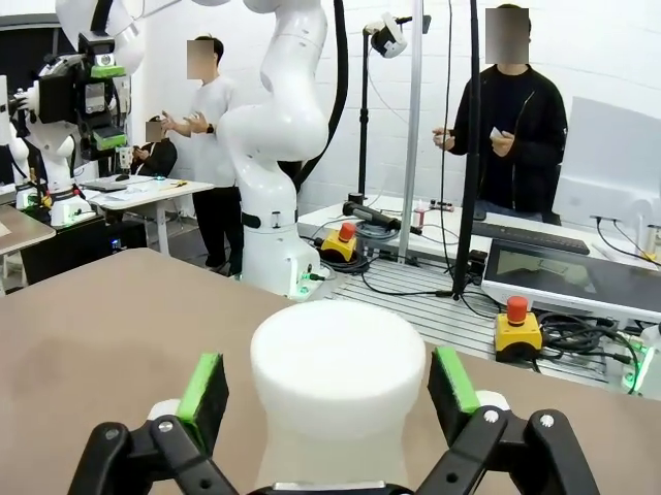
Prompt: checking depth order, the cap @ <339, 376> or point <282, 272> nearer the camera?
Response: The cap @ <339, 376> is nearer the lens.

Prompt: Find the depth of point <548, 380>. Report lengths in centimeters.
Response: Its depth is about 32.5 cm.

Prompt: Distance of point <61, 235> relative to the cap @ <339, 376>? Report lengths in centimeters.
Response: Around 193.8 cm.

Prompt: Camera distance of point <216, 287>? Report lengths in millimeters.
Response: Approximately 522 mm.

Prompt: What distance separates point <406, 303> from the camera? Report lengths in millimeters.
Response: Roughly 775 mm.

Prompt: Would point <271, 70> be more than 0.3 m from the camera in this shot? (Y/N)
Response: Y

